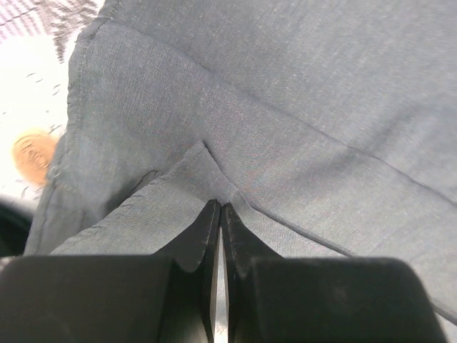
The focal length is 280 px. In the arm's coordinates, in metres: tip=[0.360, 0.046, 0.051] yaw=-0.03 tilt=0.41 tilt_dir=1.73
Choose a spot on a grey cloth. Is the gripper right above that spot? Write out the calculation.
Grey cloth: pixel (305, 113)
Going straight down, the gripper lands at: (224, 183)
Offset right in the picture ≈ 0.046 m
Offset up in the picture ≈ 0.041 m
Picture right, in the arm's axes = (cos(yaw), sin(yaw)) = (cos(-0.03), sin(-0.03)) = (1.000, -0.030)
Picture up, in the arm's axes = (-sin(yaw), cos(yaw)) = (0.030, 1.000)
Move = offset right × picture right + offset up × picture up = 0.046 × (1.000, -0.030) + 0.041 × (0.030, 1.000) = (0.047, 0.040) m
Goal = tip + move = (0.360, 0.046) + (0.047, 0.040) = (0.407, 0.086) m
Distance to move = √(0.047² + 0.040²) = 0.062 m
Lined up (within 0.02 m)? 0.062 ≥ 0.02, so no
